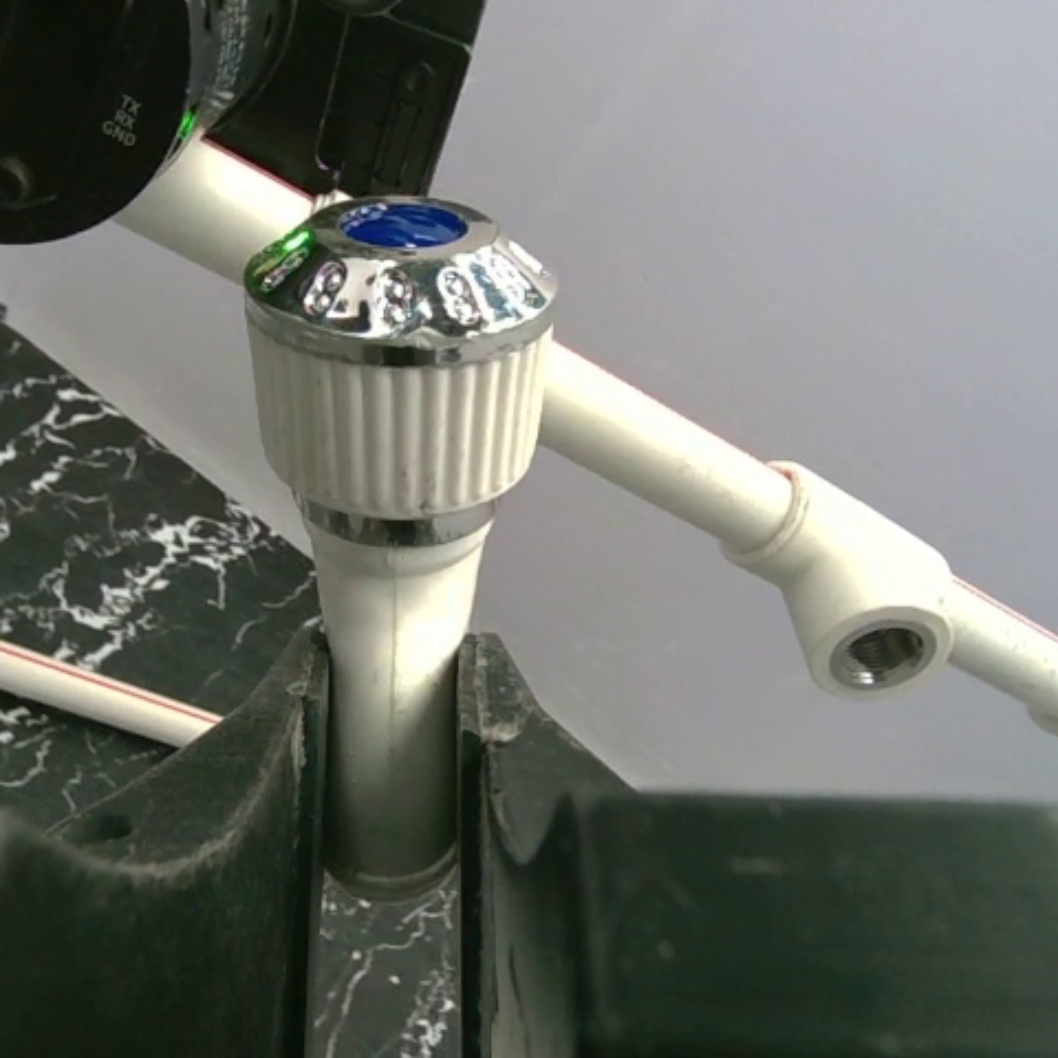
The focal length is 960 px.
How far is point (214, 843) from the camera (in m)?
0.068
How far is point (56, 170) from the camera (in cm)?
12.0
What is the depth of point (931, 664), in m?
0.259
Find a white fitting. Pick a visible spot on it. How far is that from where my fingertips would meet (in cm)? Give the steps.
Where the fingertips would meet: pixel (398, 652), depth: about 14.9 cm
White fitting: pixel (858, 574), depth: about 25.6 cm
Forward = object depth - fingertip depth = 25.6 - 14.9 = 10.7 cm
Right of the fingertips: about 11.8 cm
Down from the fingertips: about -0.8 cm
Total distance = sqrt(forward^2 + right^2 + down^2) = sqrt(10.7^2 + 11.8^2 + (-0.8)^2) = 15.9 cm
